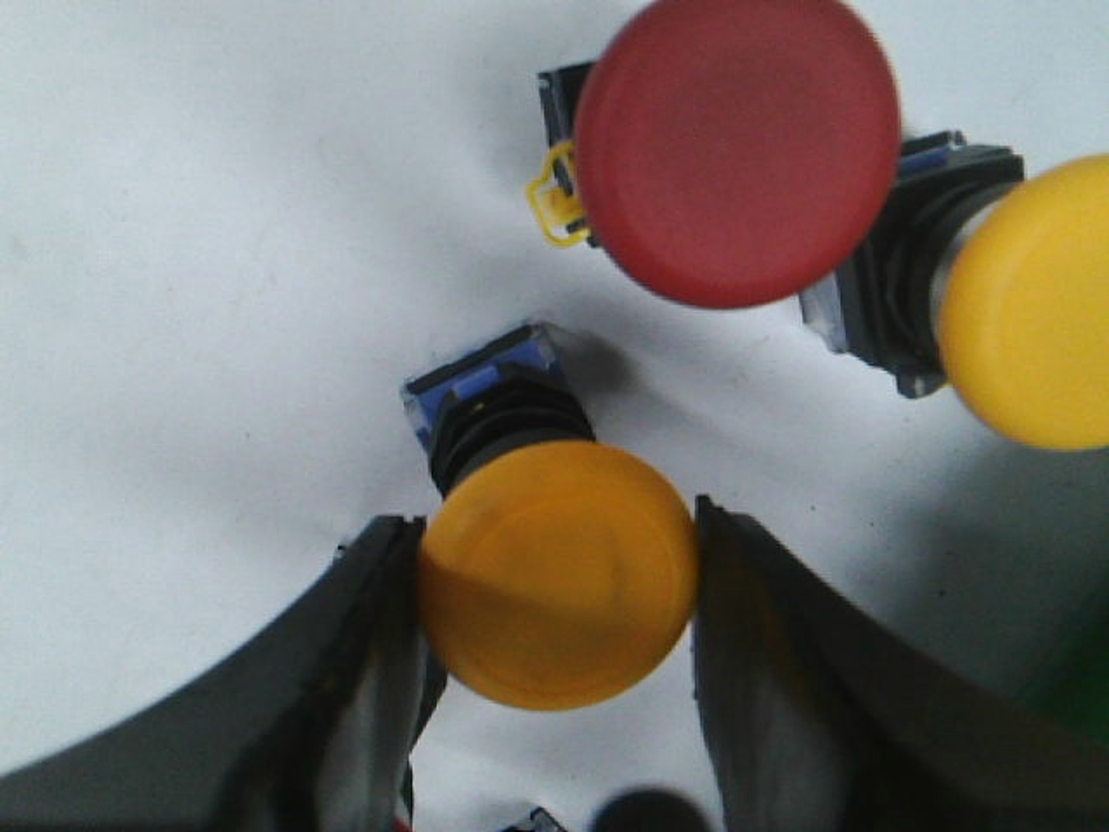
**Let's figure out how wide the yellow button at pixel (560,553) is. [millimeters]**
~37 millimeters

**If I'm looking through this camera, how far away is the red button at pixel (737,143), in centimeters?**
~9.7 centimeters

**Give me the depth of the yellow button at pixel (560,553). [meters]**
~0.110 meters

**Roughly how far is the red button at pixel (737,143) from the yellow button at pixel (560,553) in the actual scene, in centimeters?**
~5.5 centimeters

